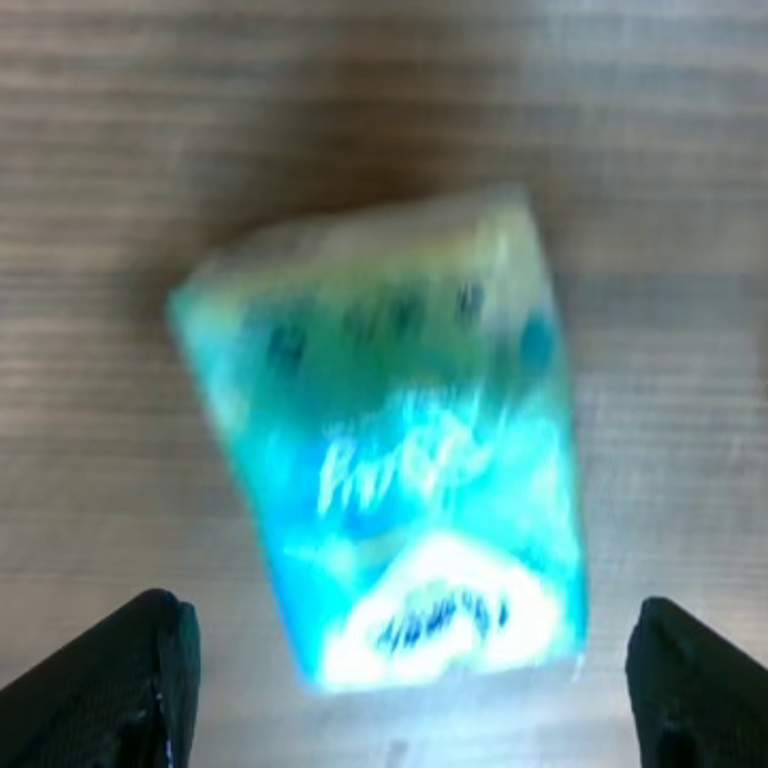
Question: Give the two-axis move, ignoring depth, that centers the gripper on the pale green packet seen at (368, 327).
Answer: 0.2 inches left, 1.5 inches up

Question: Compute the distance along the gripper's forward axis from the finger tips to the pale green packet.
Answer: Approximately 0.5 inches

